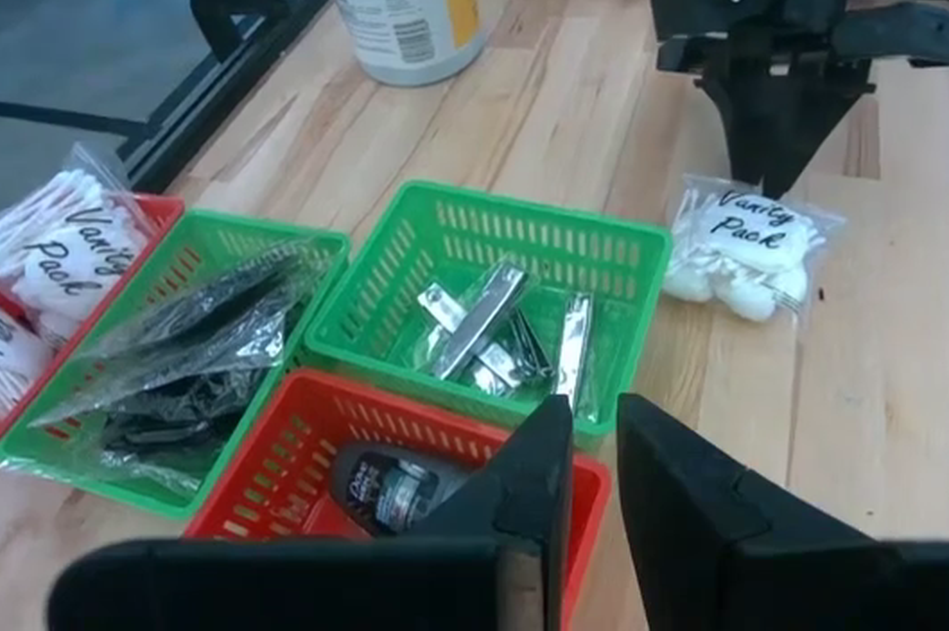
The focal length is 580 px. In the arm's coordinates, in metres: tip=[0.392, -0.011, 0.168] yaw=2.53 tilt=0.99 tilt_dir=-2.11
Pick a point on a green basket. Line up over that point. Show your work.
Green basket: pixel (214, 239)
Where the gripper would land: (618, 599)
Gap right in the image ≈ -0.219 m
Gap up in the image ≈ 0.185 m
Image right, in the arm's axes = (cos(yaw), sin(yaw)) = (cos(2.53), sin(2.53)) = (-0.819, 0.574)
Image up, in the arm's axes = (-sin(yaw), cos(yaw)) = (-0.574, -0.819)
Move = gap right × image right + gap up × image up = -0.219 × (-0.819, 0.574) + 0.185 × (-0.574, -0.819) = (0.073, -0.277) m
Target = tip + move = (0.392, -0.011) + (0.073, -0.277) = (0.465, -0.288) m
Distance to move = √(0.073² + (-0.277)²) = 0.286 m
Lined up before moving (within 0.02 m)? 0.286 ≥ 0.02, so no
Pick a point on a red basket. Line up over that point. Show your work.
Red basket: pixel (269, 502)
Where the gripper would land: (618, 599)
Gap right in the image ≈ -0.151 m
Gap up in the image ≈ 0.036 m
Image right, in the arm's axes = (cos(yaw), sin(yaw)) = (cos(2.53), sin(2.53)) = (-0.819, 0.574)
Image up, in the arm's axes = (-sin(yaw), cos(yaw)) = (-0.574, -0.819)
Move = gap right × image right + gap up × image up = -0.151 × (-0.819, 0.574) + 0.036 × (-0.574, -0.819) = (0.103, -0.116) m
Target = tip + move = (0.392, -0.011) + (0.103, -0.116) = (0.495, -0.127) m
Distance to move = √(0.103² + (-0.116)²) = 0.155 m
Lined up before moving (within 0.02 m)? 0.155 ≥ 0.02, so no
